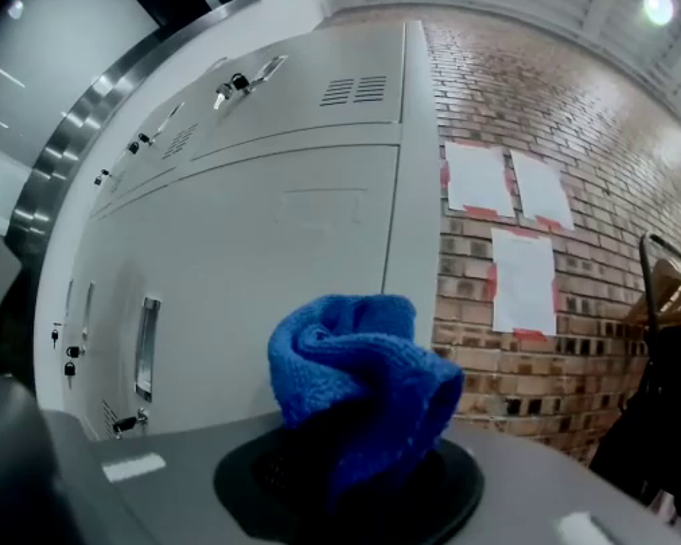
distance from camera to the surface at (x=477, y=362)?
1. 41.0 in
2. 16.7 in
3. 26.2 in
2
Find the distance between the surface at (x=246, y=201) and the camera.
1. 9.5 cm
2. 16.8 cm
2
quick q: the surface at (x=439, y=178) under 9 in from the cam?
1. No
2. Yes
2
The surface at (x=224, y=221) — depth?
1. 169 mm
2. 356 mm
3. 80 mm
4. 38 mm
1
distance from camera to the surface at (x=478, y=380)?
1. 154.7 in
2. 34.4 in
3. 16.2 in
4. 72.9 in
3
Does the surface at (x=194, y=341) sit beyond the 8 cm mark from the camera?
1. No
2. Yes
2
